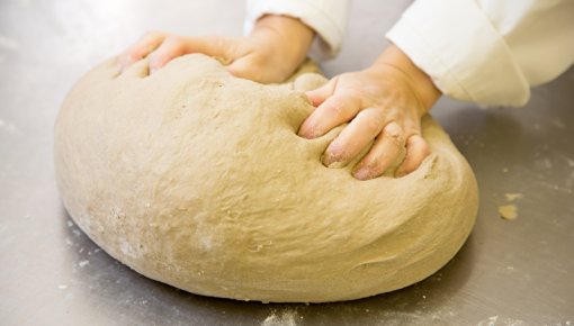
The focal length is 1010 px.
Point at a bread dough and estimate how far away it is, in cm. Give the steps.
Location: (248, 189)
Edge pixels: (55, 138), (460, 243)
Apparent size = sqrt((460 - 55)^2 + (243 - 138)^2) = 418 px
True size: about 48.0 cm
Depth = focal length * true size / apparent size = 1010 * 48.0 / 418 = 116.0 cm
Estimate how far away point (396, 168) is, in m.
1.223
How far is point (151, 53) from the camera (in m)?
1.316
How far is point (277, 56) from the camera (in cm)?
140.0
